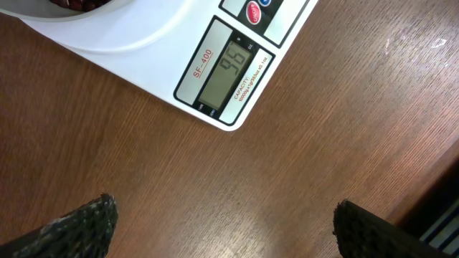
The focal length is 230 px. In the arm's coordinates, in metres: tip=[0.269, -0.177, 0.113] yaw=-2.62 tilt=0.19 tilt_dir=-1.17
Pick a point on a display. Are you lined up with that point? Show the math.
Display: pixel (237, 56)
Going straight down, the gripper lands at: (225, 130)
Offset right in the picture ≈ 0.007 m
Offset up in the picture ≈ 0.065 m
Picture right, in the arm's axes = (cos(yaw), sin(yaw)) = (cos(-2.62), sin(-2.62)) = (-0.867, -0.498)
Picture up, in the arm's axes = (-sin(yaw), cos(yaw)) = (0.498, -0.867)
Move = offset right × picture right + offset up × picture up = 0.007 × (-0.867, -0.498) + 0.065 × (0.498, -0.867) = (0.026, -0.060) m
New position = tip + move = (0.269, -0.177) + (0.026, -0.060) = (0.295, -0.237) m
Distance to move = √(0.026² + (-0.060)²) = 0.065 m
Lined up (within 0.02 m)? 0.065 ≥ 0.02, so no
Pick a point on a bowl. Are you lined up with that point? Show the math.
Bowl: pixel (36, 10)
Going straight down, the gripper lands at: (225, 130)
Offset right in the picture ≈ -0.093 m
Offset up in the picture ≈ 0.082 m
Picture right, in the arm's axes = (cos(yaw), sin(yaw)) = (cos(-2.62), sin(-2.62)) = (-0.867, -0.498)
Picture up, in the arm's axes = (-sin(yaw), cos(yaw)) = (0.498, -0.867)
Move = offset right × picture right + offset up × picture up = -0.093 × (-0.867, -0.498) + 0.082 × (0.498, -0.867) = (0.121, -0.025) m
New position = tip + move = (0.269, -0.177) + (0.121, -0.025) = (0.390, -0.202) m
Distance to move = √(0.121² + (-0.025)²) = 0.124 m
Lined up (within 0.02 m)? 0.124 ≥ 0.02, so no
